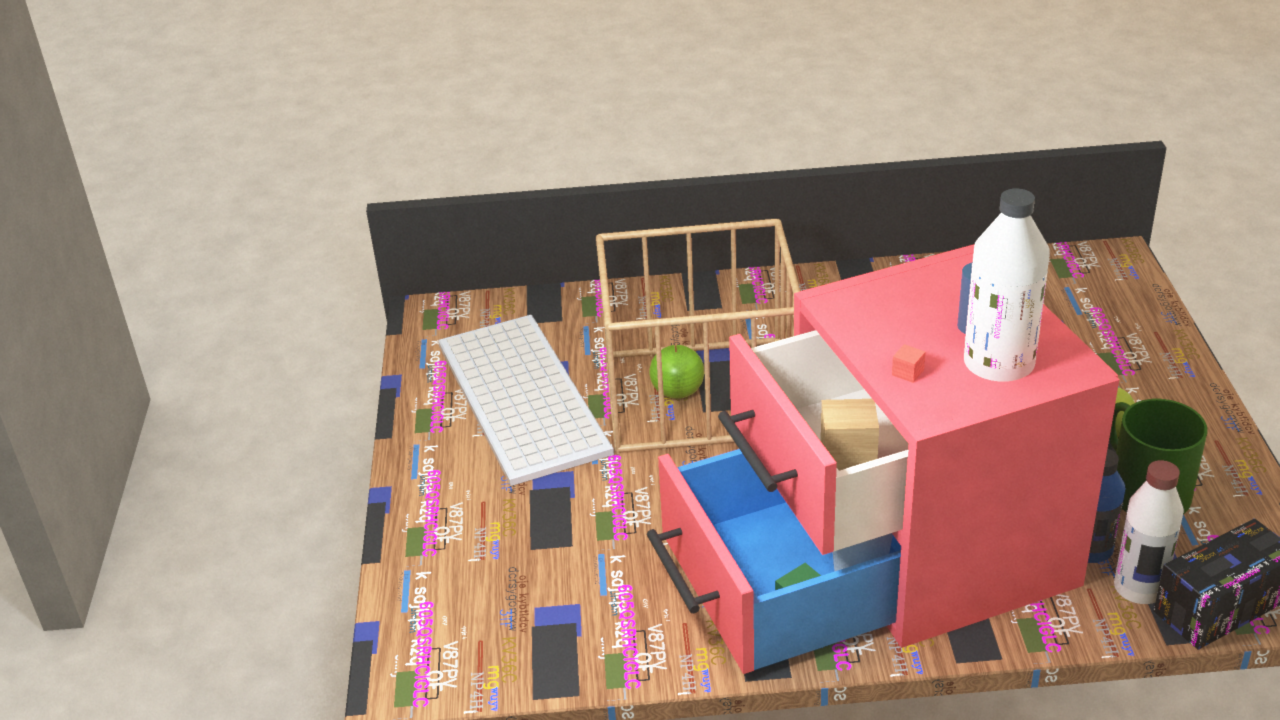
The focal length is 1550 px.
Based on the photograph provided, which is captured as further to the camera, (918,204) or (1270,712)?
(1270,712)

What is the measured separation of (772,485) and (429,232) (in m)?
0.779

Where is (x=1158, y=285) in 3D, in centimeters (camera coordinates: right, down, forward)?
(69.2, -9.9, 206.9)

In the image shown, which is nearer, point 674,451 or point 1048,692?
point 674,451

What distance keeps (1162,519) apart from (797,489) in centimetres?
37.2

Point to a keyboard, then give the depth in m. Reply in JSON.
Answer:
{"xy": [524, 400], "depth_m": 1.917}

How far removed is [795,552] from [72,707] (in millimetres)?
1300

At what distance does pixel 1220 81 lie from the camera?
12.377 ft

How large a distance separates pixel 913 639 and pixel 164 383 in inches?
74.62

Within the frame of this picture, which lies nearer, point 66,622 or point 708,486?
point 708,486

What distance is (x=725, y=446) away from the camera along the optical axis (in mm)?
1855

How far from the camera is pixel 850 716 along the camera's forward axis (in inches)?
90.44

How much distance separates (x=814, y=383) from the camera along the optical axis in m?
1.659

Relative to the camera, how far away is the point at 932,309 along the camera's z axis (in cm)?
158.2

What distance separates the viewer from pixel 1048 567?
160.5 centimetres

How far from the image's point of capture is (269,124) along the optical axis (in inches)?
151.54

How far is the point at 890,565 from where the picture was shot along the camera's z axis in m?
1.545

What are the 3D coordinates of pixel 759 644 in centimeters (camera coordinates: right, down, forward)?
(11.9, 28.3, 154.0)
